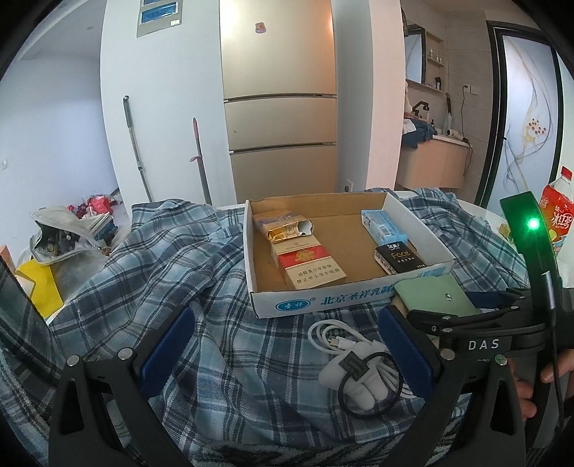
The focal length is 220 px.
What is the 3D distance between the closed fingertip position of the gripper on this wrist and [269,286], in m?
0.11

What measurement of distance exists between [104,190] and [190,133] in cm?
235.0

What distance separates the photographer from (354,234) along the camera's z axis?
31.7 cm

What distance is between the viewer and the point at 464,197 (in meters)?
1.50

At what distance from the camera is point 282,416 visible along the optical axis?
0.13 m

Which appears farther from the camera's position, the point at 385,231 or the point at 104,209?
the point at 104,209

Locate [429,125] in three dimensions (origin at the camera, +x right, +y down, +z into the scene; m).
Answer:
(0.939, -0.769, 1.071)

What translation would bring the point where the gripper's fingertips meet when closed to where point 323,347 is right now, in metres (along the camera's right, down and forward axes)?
(0.032, 0.056, 0.044)

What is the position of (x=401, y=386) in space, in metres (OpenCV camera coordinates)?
(0.092, 0.116, 0.132)

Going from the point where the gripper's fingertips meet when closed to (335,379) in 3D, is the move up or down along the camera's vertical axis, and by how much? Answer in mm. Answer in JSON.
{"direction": "down", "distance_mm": 65}

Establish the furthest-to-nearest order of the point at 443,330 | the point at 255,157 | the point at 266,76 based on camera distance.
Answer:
the point at 255,157 → the point at 266,76 → the point at 443,330

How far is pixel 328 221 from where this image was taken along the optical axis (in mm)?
346

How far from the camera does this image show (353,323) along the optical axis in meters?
0.20

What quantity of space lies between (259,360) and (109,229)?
0.40 m

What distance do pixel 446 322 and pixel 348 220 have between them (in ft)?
0.81

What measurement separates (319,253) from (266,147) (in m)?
0.85

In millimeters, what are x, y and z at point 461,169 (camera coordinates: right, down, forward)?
(1439, -601, 1320)

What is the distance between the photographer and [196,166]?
1388 millimetres

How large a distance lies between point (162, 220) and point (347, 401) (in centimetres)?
34.2

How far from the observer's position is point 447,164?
1.27m

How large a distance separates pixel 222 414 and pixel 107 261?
0.22 meters

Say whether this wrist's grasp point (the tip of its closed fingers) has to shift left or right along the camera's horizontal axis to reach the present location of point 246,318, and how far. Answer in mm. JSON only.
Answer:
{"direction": "left", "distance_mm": 40}

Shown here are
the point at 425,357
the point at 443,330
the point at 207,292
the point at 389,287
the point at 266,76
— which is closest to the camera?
the point at 425,357

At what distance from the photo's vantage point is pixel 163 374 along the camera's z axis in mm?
66

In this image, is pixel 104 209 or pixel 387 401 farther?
pixel 104 209

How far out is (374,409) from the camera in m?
0.12

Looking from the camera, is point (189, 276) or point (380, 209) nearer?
point (189, 276)
